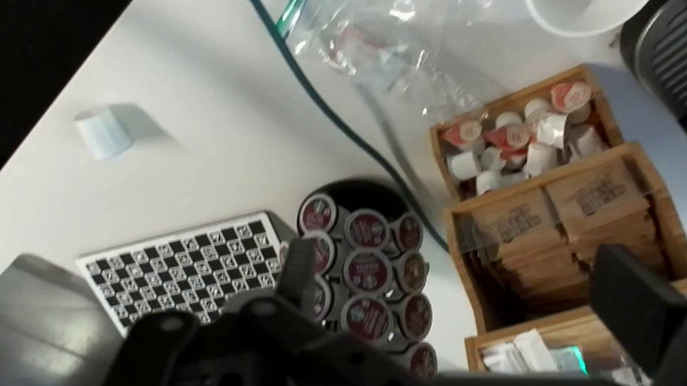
3D distance between the point at (623, 362) and the wooden stand @ (676, 231) ... 11 cm
camera depth of the point at (496, 332) ... 36 cm
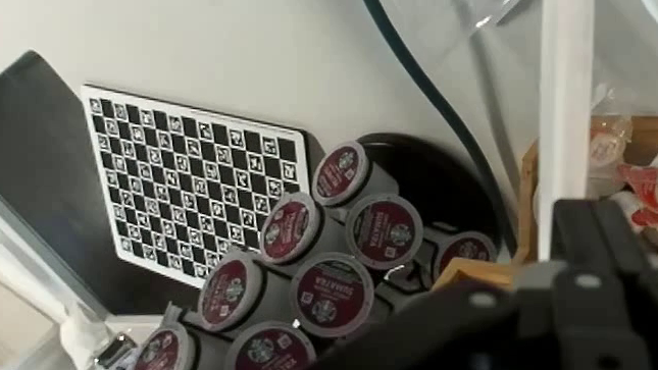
3D distance between the point at (129, 216) and the point at (165, 280) ... 50 cm
camera depth of the point at (18, 122) ... 104 cm
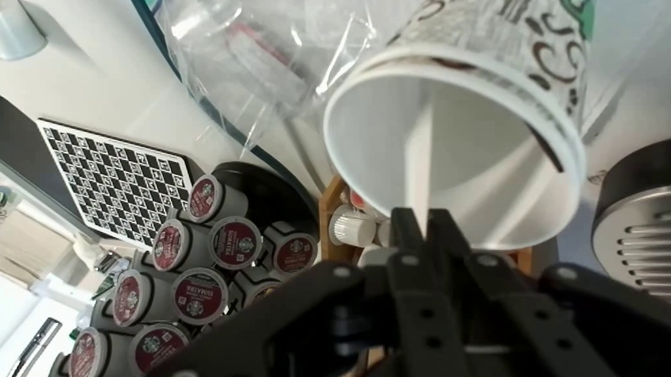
3D distance between the point at (73, 36) and the point at (158, 316) ... 29 cm
camera depth of the point at (533, 291) ... 11 cm
